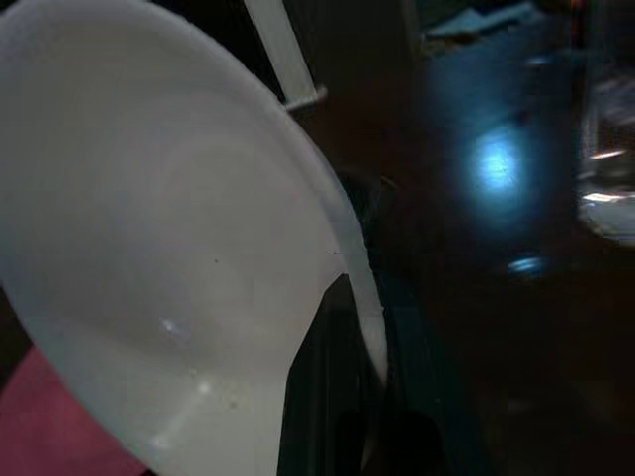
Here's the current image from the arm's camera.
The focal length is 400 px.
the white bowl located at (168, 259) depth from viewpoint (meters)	0.143
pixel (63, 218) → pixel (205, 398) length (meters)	0.083
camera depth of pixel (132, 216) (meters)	0.138
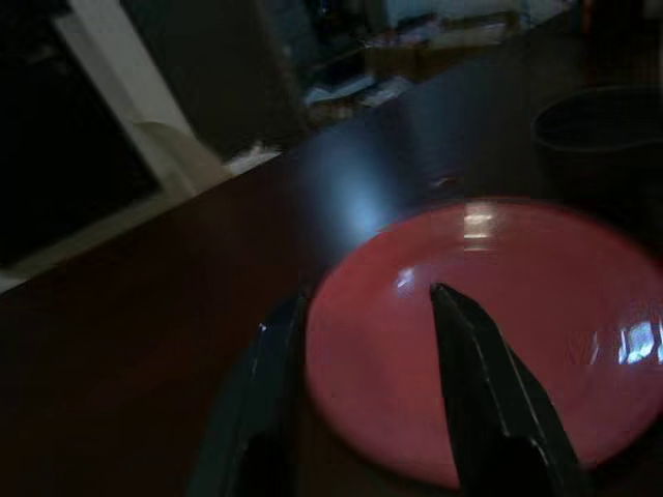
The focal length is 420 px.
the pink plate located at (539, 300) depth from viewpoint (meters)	0.246
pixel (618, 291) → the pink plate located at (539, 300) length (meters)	0.040
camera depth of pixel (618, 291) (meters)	0.227
